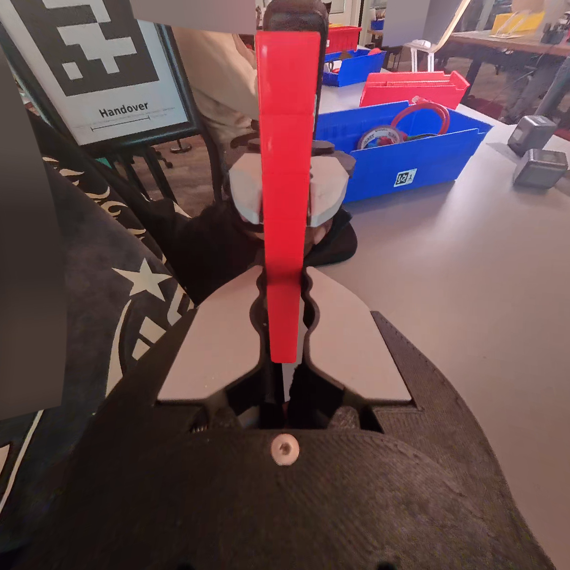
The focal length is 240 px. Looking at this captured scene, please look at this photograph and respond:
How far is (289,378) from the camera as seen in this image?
26.4cm

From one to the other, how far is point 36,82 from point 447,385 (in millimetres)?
633

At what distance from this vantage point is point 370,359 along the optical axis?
75mm

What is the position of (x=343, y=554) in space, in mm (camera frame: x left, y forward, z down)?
(-9, 38, 42)

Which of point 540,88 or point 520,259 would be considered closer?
point 520,259

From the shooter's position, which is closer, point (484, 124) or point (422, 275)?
point (422, 275)

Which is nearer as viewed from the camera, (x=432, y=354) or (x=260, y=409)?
(x=260, y=409)

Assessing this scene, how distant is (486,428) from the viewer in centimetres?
22.4

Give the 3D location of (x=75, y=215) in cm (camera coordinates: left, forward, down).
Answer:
(21.1, 24.1, -7.0)

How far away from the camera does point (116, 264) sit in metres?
0.254

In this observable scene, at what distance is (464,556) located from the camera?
3.8 cm

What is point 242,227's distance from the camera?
0.285 m

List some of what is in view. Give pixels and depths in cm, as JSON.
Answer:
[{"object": "blue bin", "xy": [416, 166], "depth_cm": 45.0}, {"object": "worktop", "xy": [462, 277], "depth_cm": 34.2}]

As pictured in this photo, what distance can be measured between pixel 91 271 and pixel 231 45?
2.736ft

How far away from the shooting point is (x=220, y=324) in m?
0.087

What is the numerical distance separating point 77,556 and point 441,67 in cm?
434.0

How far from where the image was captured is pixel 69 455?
7.04 inches

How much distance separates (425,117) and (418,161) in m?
0.231
